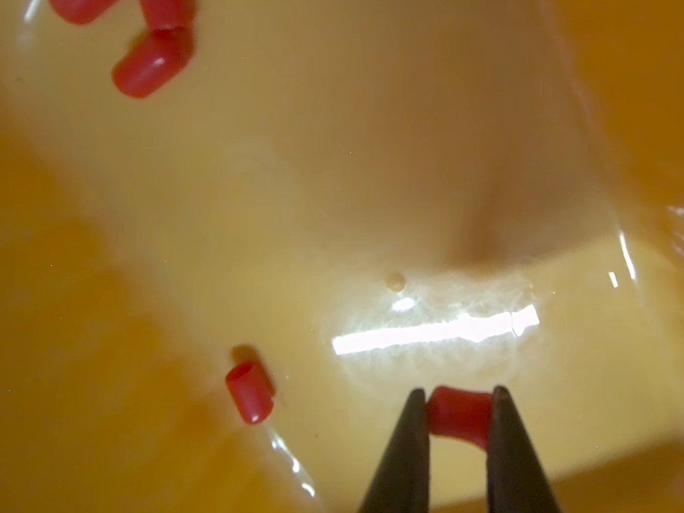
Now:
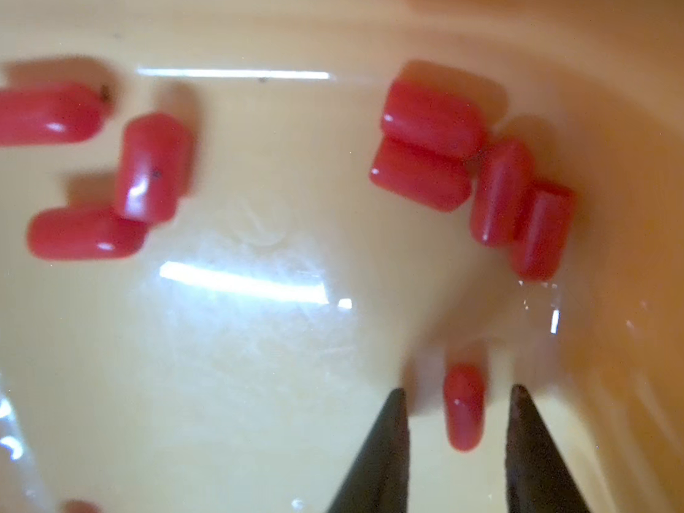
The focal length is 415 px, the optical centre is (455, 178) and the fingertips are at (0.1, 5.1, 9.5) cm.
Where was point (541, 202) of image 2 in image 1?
out of view
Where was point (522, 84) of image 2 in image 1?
out of view
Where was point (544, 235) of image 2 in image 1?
out of view
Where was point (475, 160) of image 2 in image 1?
out of view
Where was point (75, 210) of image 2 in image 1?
[135, 48]
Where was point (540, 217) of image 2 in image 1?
out of view
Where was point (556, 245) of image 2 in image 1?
out of view
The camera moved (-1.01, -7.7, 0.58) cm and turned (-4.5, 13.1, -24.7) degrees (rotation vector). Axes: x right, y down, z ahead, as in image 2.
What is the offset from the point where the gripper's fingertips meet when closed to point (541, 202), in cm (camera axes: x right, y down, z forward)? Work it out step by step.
Same point in image 1: out of view, so can't triangulate
Depth by eye ≈ 7.6 cm
Right of the camera = (x - centre x) × depth / focal length = (541 - 455) × 7.6 / 415 = 1.6 cm
Down from the camera = (y - centre y) × depth / focal length = (202 - 178) × 7.6 / 415 = 0.4 cm
Offset = (right, down, depth) - fingertips = (1.6, 0.4, 7.6) - (0.1, 5.1, 9.5) = (1.5, -4.7, -1.9) cm
Between the fingers? no
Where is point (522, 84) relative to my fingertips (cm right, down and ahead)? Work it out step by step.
Same point in image 1: out of view, so can't triangulate
Depth by eye ≈ 7.6 cm
Right of the camera = (x - centre x) × depth / focal length = (522 - 455) × 7.6 / 415 = 1.2 cm
Down from the camera = (y - centre y) × depth / focal length = (84 - 178) × 7.6 / 415 = -1.7 cm
Offset = (right, down, depth) - fingertips = (1.2, -1.7, 7.6) - (0.1, 5.1, 9.5) = (1.1, -6.8, -1.9) cm
Between the fingers? no
